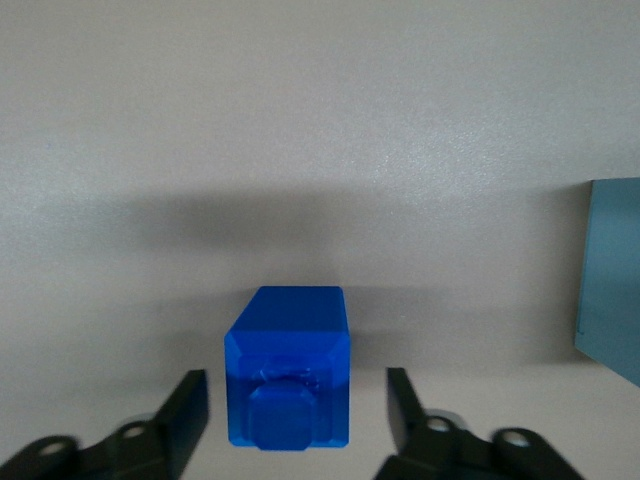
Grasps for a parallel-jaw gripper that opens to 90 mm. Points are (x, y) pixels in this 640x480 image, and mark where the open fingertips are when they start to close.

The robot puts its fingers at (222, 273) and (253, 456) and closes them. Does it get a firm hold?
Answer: Yes

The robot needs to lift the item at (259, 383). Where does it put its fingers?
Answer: [[208, 366], [375, 366]]

